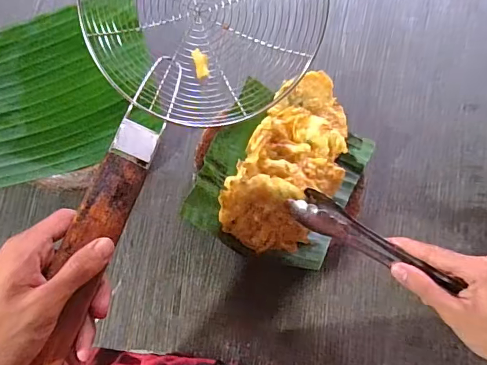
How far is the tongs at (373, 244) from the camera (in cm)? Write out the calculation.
Edges: (298, 199), (455, 296)
Real size ≈ 17.8 cm
Size in the image = √((455 - 298)² + (296 - 199)²) = 185 px
Focal length ≈ 430 px
Depth = focal length · real size / size in the image = 430 · 17.8 / 185 = 41.4 cm
